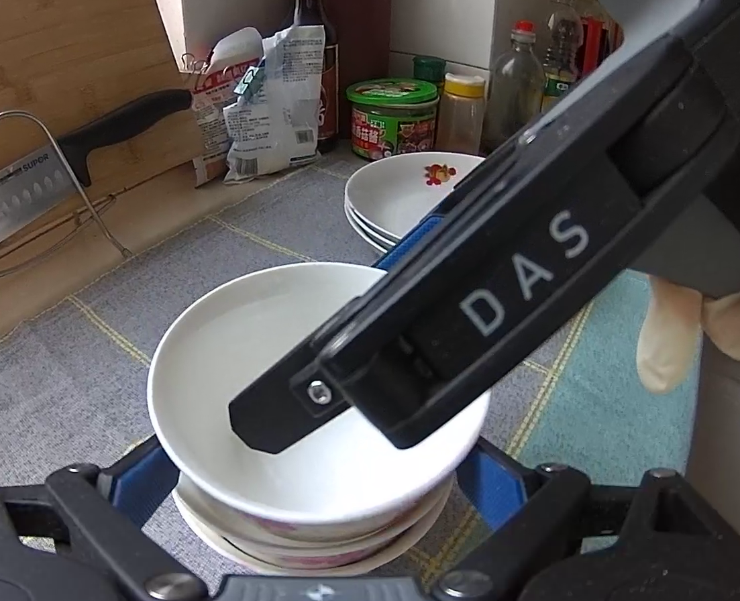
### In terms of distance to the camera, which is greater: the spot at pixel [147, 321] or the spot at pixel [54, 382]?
spot at pixel [147, 321]

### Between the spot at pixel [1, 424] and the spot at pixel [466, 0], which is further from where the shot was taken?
spot at pixel [466, 0]

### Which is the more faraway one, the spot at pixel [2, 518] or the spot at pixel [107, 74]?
spot at pixel [107, 74]

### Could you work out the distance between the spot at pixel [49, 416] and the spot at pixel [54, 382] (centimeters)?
3.0

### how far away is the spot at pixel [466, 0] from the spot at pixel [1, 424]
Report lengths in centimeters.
62.5

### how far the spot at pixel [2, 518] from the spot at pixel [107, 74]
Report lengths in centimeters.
39.3

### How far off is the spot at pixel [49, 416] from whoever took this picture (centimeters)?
24.2

